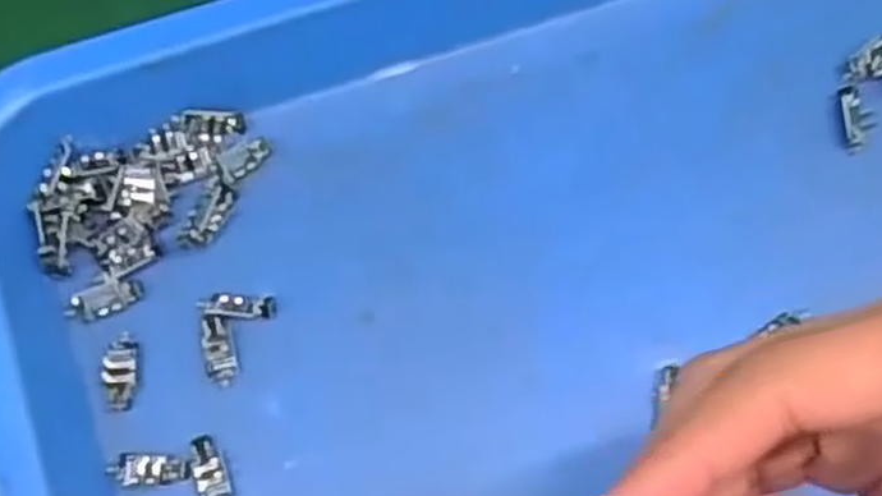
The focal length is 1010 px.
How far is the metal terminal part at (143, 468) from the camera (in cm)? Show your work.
Opposite edges: (106, 469), (190, 469)
Physical size ≈ 2.8 cm
Size in the image = 190 − 106 = 84 px
Depth = focal length × physical size / size in the image = 1010 × 2.8 / 84 = 33.7 cm
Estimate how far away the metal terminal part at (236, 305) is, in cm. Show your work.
Opposite edges: (197, 303), (276, 309)
Physical size ≈ 2.8 cm
Size in the image = √((276 − 197)² + (309 − 303)²) = 79 px
Depth = focal length × physical size / size in the image = 1010 × 2.8 / 79 = 35.8 cm
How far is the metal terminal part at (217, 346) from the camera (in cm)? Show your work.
Opposite edges: (211, 314), (226, 386)
Physical size ≈ 2.5 cm
Size in the image = √((226 − 211)² + (386 − 314)²) = 74 px
Depth = focal length × physical size / size in the image = 1010 × 2.5 / 74 = 34.1 cm
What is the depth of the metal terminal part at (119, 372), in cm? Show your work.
Opposite edges: (124, 332), (120, 411)
Physical size ≈ 2.7 cm
Size in the image = √((124 − 120)² + (411 − 332)²) = 79 px
Depth = focal length × physical size / size in the image = 1010 × 2.7 / 79 = 34.5 cm
